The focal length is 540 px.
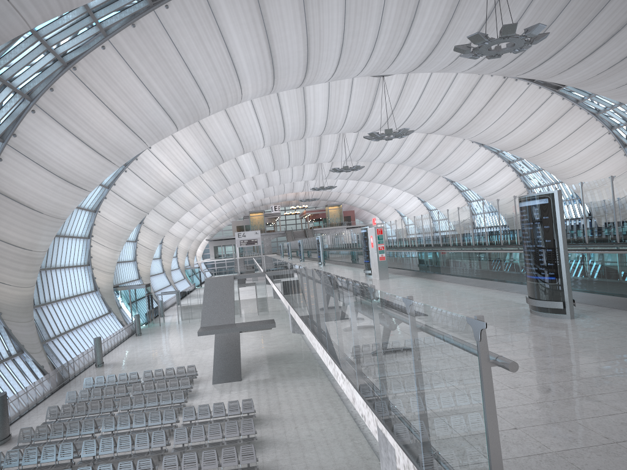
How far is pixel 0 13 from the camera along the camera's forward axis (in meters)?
13.6

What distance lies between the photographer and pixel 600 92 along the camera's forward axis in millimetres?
37595

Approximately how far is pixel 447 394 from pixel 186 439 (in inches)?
652

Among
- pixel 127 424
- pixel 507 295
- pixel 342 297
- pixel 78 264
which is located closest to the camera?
pixel 342 297

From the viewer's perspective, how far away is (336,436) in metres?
18.0

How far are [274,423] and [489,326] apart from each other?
1388 cm

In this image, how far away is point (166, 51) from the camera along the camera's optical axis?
83.4ft

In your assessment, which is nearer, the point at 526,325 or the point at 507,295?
the point at 526,325

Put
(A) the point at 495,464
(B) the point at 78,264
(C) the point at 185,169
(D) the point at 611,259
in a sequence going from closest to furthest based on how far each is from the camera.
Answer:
(A) the point at 495,464 → (D) the point at 611,259 → (B) the point at 78,264 → (C) the point at 185,169

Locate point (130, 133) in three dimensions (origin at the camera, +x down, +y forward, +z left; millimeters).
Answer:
(-5378, 28820, 9733)

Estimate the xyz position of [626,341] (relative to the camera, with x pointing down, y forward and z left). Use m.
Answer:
(1.21, 6.16, -3.55)

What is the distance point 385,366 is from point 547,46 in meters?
32.9

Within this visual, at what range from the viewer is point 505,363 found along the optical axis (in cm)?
219

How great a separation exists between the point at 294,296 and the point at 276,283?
7.87 meters

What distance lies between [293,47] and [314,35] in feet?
4.18

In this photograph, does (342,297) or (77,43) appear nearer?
(342,297)

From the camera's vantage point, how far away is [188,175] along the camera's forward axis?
158ft

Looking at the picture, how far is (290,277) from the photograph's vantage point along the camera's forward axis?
12.4 m

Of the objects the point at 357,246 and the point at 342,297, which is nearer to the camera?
the point at 342,297

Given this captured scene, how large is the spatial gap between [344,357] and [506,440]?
233 cm

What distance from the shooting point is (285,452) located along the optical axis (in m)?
17.0

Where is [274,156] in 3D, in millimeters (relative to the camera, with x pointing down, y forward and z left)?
(-9334, 64414, 4612)

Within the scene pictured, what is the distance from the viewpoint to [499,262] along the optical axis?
40.4 feet
